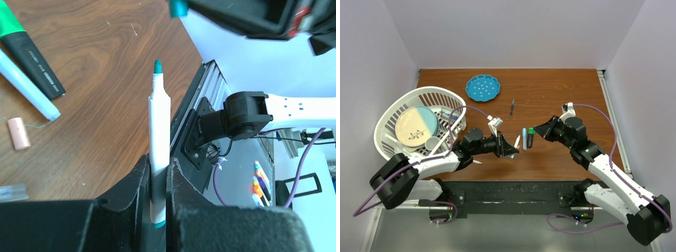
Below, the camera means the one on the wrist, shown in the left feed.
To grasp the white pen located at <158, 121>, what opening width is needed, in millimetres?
Probably around 12 mm.
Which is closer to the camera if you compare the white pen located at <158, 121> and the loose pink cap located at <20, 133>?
Should be the white pen.
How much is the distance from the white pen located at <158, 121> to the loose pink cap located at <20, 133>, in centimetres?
Roughly 16.1 cm.
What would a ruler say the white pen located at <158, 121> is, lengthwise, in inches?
Roughly 4.0 in at its longest.
